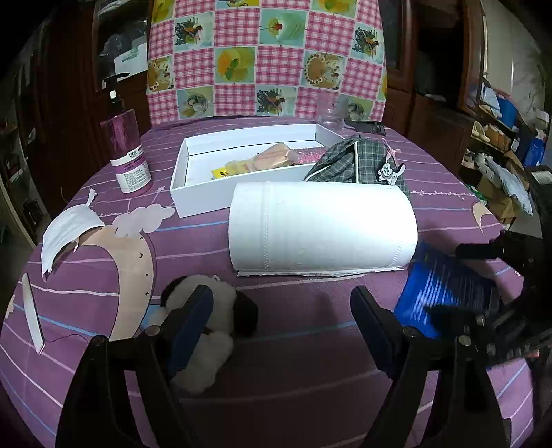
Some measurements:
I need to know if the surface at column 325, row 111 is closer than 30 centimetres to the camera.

no

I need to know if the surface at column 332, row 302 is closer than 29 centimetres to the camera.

yes

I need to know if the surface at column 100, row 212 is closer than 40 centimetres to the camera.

yes

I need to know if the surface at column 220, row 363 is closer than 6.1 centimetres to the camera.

no

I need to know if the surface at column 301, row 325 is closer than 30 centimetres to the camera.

yes

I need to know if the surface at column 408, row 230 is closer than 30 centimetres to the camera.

yes

